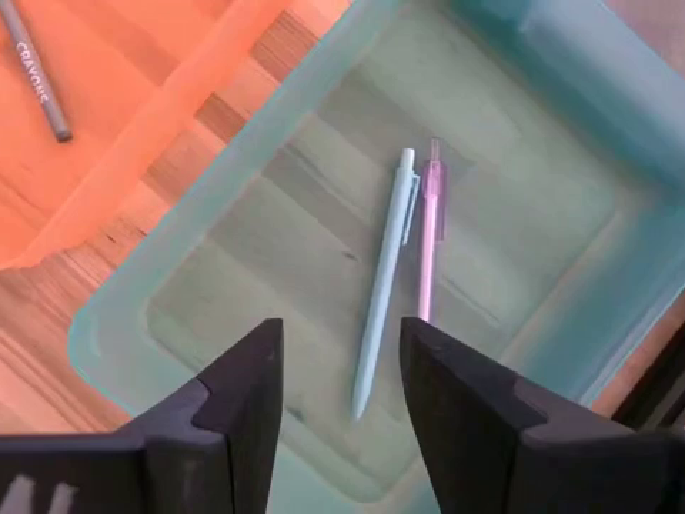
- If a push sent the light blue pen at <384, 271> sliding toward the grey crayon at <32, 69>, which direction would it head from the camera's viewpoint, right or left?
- left
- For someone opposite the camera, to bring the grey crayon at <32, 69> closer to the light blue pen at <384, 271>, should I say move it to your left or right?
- left
